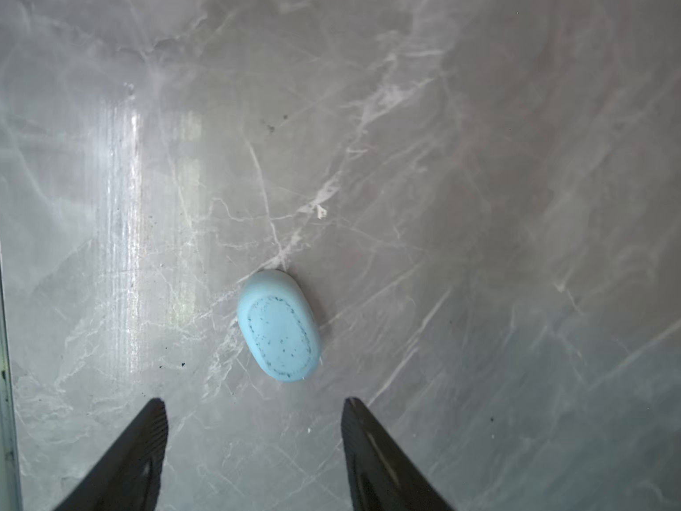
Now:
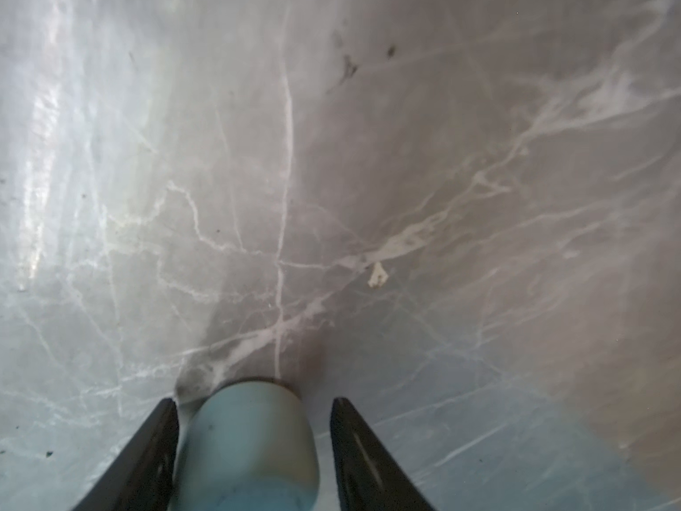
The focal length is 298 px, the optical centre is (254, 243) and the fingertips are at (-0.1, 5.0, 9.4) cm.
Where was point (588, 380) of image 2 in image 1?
[490, 242]
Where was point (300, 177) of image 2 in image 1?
[266, 177]
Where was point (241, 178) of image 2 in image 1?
[242, 186]
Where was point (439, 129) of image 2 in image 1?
[319, 137]
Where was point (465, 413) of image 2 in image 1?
[416, 286]
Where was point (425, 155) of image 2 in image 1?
[317, 149]
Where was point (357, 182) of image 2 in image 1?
[292, 170]
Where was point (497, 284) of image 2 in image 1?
[389, 198]
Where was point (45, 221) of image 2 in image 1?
[168, 229]
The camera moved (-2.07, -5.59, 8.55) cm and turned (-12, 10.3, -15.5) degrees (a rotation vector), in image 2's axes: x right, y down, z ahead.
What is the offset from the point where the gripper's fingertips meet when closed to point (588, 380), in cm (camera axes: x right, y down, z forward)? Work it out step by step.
Match in image 1: (490, 242)
Lens distortion: small
Without the rotation = (490, 242) rotated by (12, -10.3, 15.5) degrees = (414, 233)
Parallax in x = 414 − 588 = -174 px
Pixels from centre = 414 − 254 = 160 px
Depth = (focal length × move right − pixels from centre × move ahead) / parallax = (298 × (-2.07) − 160 × 8.55) / (-174) = (-616.86 − 1368) / (-174) = -1984.86 / (-174) = 11.4 cm
Right of the camera ≈ 12.8 cm
Down from the camera ≈ 4.9 cm
Offset = (right, down, depth) − fingertips = (12.8, 4.9, 11.4) − (-0.1, 5.0, 9.4) = (12.9, -0.1, 2.0) cm
Is that point where the fingertips would close? no
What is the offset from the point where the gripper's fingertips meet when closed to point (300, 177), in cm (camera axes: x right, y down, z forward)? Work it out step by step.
Match in image 1: (266, 177)
Lens distortion: small, but non-square pixels can throw off triangulation
Estimated depth ≈ 7.7 cm
Right of the camera = (x − centre x) × depth / focal length = (300 − 254) × 7.7 / 298 = 1.2 cm
Down from the camera = (y − centre y) × depth / focal length = (177 − 243) × 7.7 / 298 = -1.7 cm
Offset = (right, down, depth) − fingertips = (1.2, -1.7, 7.7) − (-0.1, 5.0, 9.4) = (1.3, -6.7, -1.7) cm
Is that point where the fingertips would close? no
